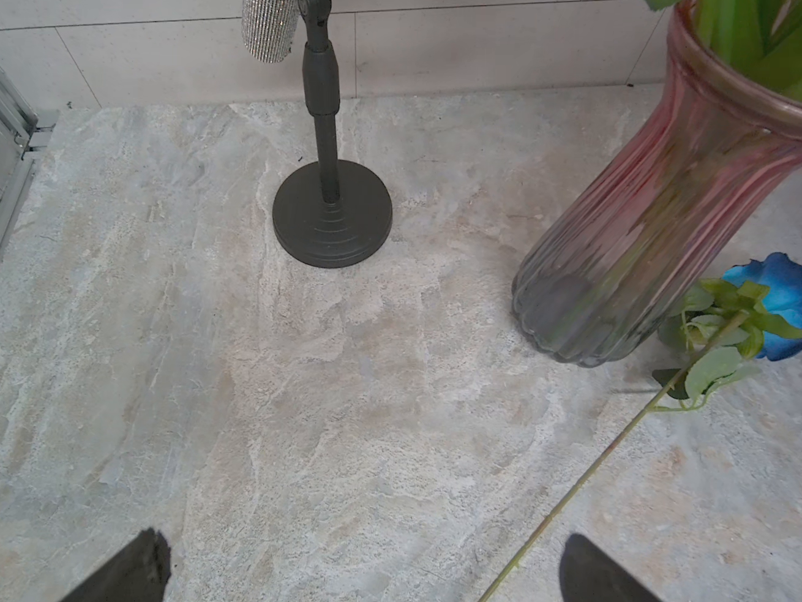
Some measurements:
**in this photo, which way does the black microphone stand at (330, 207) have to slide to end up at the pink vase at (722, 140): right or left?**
right

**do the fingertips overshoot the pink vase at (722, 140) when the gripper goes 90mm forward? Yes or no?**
no

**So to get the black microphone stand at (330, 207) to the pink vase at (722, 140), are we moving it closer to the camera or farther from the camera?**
closer

